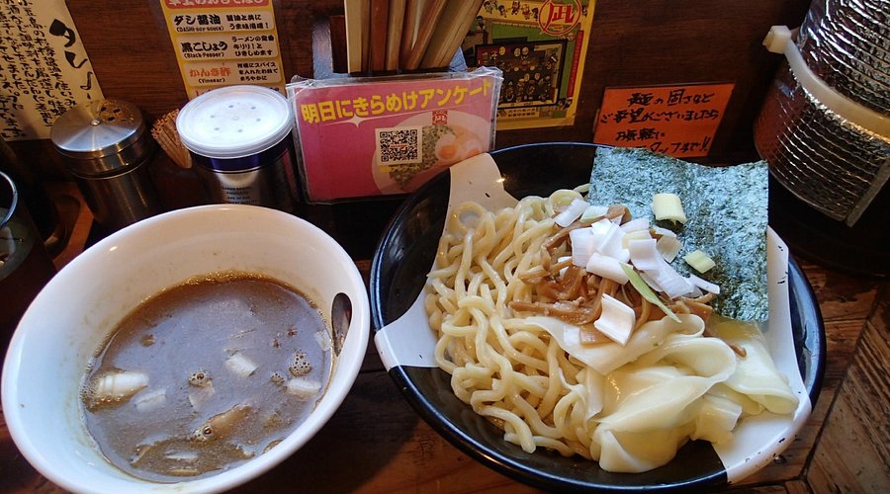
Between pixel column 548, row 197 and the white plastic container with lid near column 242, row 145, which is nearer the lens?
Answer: the white plastic container with lid near column 242, row 145
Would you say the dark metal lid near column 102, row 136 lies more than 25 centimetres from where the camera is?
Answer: yes
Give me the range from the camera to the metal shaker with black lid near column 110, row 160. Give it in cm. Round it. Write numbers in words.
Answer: fifty-three centimetres
